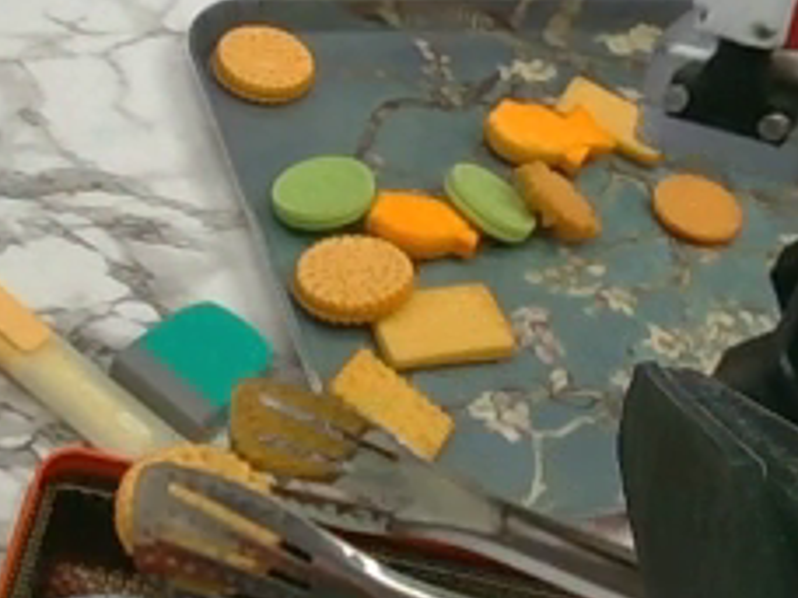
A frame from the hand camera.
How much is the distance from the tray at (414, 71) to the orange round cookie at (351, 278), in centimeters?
about 17 cm
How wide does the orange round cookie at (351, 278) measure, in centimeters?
about 5 cm
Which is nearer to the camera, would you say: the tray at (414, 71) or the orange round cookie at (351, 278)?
the orange round cookie
